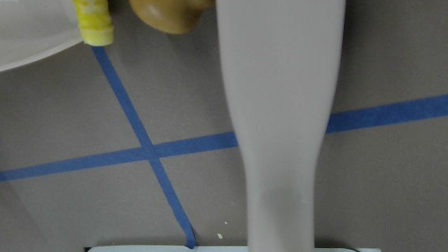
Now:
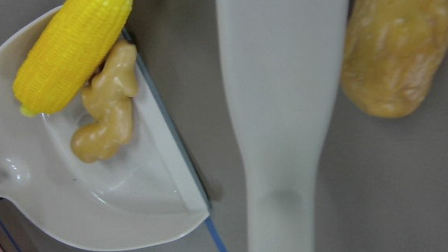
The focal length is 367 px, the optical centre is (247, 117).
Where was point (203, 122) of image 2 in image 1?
out of view
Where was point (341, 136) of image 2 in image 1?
out of view
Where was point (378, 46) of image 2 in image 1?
out of view
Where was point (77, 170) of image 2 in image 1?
out of view
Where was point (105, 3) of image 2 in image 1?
out of view
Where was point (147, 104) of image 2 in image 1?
out of view
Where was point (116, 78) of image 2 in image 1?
out of view
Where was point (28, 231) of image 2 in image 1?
out of view
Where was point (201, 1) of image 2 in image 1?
out of view
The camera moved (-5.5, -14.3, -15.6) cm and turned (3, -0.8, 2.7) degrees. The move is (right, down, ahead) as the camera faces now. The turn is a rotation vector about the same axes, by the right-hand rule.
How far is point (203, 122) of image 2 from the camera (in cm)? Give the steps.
Same point in image 1: out of view, so can't triangulate
Depth by eye ≈ 32.8 cm
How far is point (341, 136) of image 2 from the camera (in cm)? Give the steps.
Same point in image 1: out of view, so can't triangulate
Depth by eye ≈ 28.1 cm
